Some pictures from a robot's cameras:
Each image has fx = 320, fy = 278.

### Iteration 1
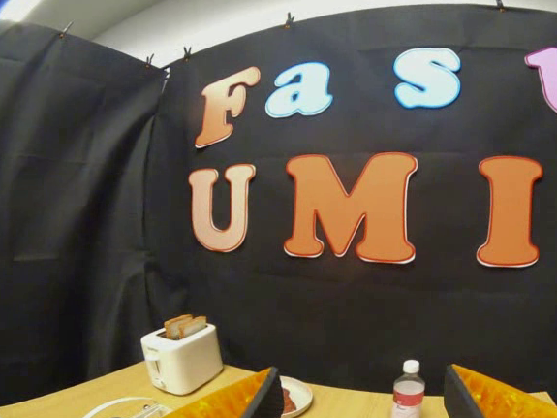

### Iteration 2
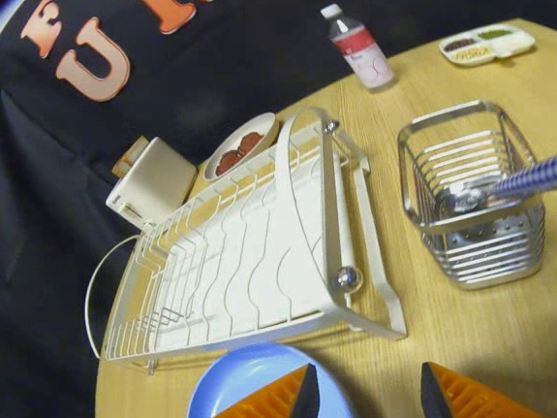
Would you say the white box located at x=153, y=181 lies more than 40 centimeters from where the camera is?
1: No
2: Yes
2: Yes
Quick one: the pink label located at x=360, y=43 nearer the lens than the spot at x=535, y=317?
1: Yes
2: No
2: No
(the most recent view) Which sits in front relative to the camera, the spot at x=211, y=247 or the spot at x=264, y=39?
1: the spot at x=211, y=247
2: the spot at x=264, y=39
1: the spot at x=211, y=247
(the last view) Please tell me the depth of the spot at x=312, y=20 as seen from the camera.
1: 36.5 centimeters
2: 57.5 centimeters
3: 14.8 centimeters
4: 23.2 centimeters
2: 57.5 centimeters
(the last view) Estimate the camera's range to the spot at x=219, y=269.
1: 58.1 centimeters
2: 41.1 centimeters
2: 41.1 centimeters
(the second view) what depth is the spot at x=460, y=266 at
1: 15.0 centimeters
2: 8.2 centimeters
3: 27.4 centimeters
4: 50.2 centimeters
1: 15.0 centimeters
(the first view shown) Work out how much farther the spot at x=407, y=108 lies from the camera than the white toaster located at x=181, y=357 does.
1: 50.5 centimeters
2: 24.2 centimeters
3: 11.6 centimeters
3: 11.6 centimeters
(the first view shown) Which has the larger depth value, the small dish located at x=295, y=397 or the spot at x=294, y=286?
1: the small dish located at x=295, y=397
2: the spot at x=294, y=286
2: the spot at x=294, y=286
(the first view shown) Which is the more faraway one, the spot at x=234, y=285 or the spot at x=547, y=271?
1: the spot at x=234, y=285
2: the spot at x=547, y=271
1: the spot at x=234, y=285
